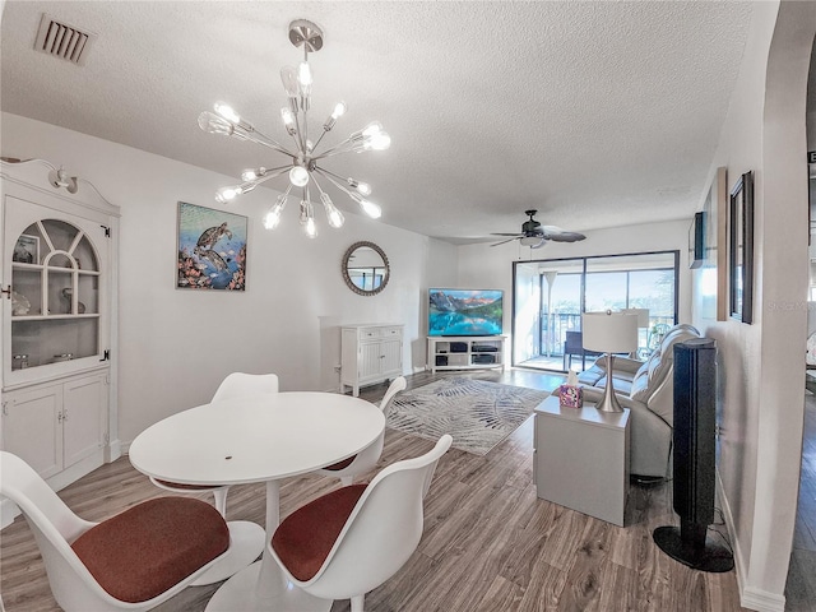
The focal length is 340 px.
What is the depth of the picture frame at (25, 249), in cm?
202.9
